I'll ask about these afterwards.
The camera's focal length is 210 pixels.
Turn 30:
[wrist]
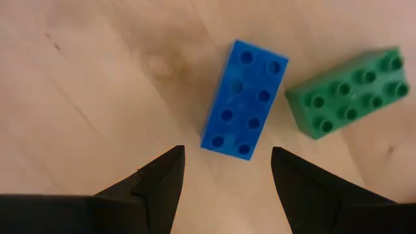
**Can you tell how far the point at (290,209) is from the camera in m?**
0.084

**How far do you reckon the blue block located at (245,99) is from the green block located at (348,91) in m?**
0.064

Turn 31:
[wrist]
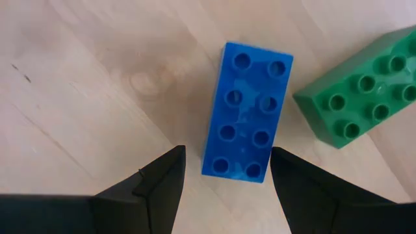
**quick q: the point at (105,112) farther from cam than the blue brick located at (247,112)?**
Yes

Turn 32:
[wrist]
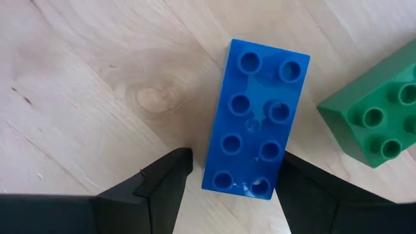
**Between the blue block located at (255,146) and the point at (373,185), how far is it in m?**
0.078

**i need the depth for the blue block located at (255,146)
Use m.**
0.085

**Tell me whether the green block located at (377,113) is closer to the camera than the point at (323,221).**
No

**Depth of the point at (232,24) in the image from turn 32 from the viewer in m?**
0.096

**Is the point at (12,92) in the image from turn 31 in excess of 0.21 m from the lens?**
No

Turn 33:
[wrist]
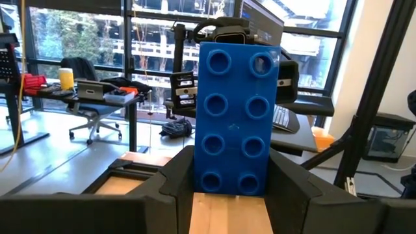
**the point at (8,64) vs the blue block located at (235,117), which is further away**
point at (8,64)

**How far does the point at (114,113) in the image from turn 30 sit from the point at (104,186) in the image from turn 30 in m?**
0.054

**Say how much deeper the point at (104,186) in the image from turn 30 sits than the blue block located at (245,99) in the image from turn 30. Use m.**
0.027

